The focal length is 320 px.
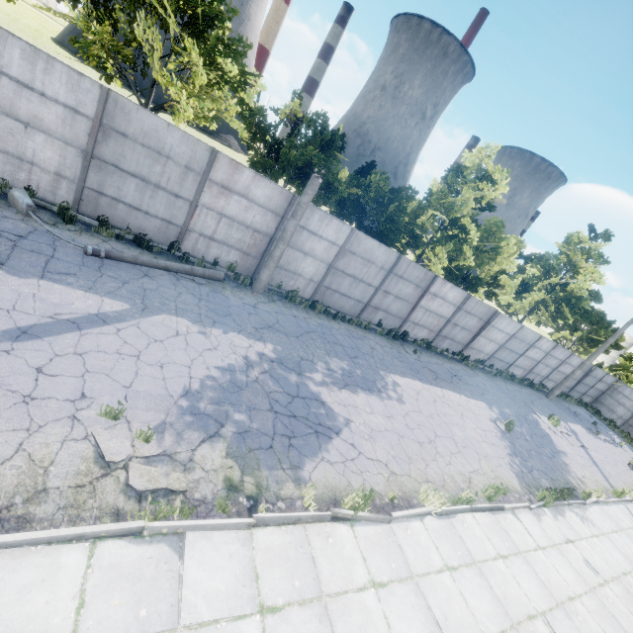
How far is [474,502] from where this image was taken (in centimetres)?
829

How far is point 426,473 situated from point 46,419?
814 centimetres

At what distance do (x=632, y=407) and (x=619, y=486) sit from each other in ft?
67.3

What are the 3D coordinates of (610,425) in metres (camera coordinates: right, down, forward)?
(26.80, 9.95, 28.83)

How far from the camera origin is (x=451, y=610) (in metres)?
5.38

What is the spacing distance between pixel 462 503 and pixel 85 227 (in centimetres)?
1277

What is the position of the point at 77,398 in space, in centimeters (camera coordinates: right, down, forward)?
(-380, 130, 504)

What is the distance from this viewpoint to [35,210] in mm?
8438

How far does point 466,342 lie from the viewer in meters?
19.9

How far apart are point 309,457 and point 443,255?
564 inches

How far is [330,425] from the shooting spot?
25.6 feet

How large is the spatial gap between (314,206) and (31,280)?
871cm

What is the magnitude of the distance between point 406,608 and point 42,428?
612cm

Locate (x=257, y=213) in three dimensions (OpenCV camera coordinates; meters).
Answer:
(-2.15, -3.77, 11.55)

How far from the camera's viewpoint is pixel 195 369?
695cm

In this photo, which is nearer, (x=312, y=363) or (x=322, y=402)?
(x=322, y=402)

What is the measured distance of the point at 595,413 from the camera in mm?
29969

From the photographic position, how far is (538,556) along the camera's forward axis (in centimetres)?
786

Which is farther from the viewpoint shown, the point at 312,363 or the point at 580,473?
the point at 580,473

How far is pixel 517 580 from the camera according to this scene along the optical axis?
6816mm

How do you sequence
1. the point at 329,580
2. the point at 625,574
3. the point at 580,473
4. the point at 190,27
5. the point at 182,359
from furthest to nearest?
1. the point at 580,473
2. the point at 190,27
3. the point at 625,574
4. the point at 182,359
5. the point at 329,580

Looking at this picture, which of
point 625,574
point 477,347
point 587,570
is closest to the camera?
point 587,570

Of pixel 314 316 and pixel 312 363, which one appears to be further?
pixel 314 316
